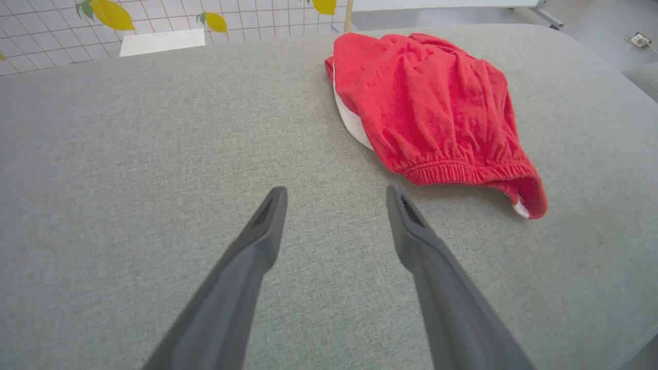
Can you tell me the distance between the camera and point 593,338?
0.637 feet

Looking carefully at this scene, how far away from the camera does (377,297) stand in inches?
7.28

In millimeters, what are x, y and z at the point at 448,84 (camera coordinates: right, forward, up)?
(120, 245, 89)

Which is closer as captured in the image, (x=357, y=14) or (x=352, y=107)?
(x=352, y=107)

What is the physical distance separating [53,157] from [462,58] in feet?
1.330

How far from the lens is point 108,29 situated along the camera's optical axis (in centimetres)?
66.8

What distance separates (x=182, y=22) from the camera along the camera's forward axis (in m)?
0.717

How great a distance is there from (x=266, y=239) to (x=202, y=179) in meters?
0.160

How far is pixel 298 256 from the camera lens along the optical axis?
19.2cm

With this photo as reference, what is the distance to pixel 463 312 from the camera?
0.204 feet

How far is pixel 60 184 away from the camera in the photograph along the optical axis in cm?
20.6

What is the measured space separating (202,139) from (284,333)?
18.4cm

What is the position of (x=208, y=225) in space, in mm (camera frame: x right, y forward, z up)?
(-93, 198, -40)

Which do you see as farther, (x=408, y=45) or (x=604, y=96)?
(x=604, y=96)

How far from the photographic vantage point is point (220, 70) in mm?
305

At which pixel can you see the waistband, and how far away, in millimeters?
(462, 171), 204 millimeters

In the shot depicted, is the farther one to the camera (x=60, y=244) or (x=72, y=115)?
(x=72, y=115)

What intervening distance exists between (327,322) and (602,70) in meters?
0.619
